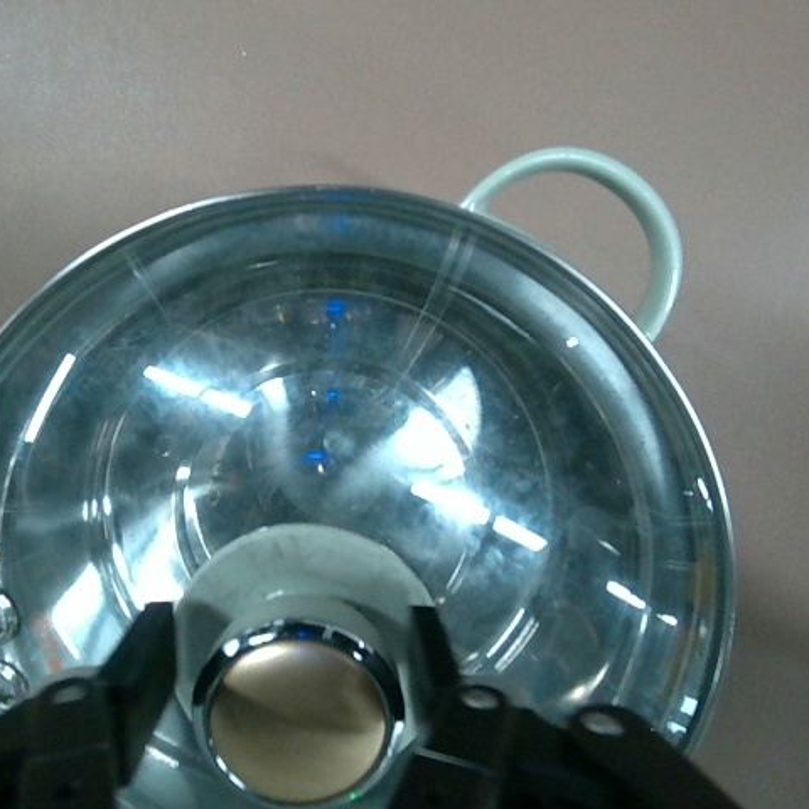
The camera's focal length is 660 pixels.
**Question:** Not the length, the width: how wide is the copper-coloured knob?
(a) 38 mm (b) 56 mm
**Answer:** a

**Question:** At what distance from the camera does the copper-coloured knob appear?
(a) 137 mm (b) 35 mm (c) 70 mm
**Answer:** a

